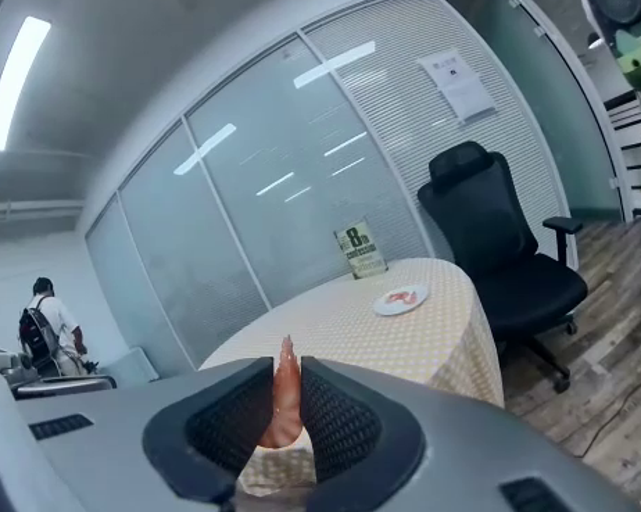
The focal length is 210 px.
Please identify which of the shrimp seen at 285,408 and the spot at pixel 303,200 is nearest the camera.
shrimp seen at 285,408
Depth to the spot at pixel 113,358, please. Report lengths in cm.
157.3
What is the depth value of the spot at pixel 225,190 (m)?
1.311
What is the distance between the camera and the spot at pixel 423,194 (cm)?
109.0
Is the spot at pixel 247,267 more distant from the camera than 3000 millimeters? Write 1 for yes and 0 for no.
0
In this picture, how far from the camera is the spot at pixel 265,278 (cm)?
136.9
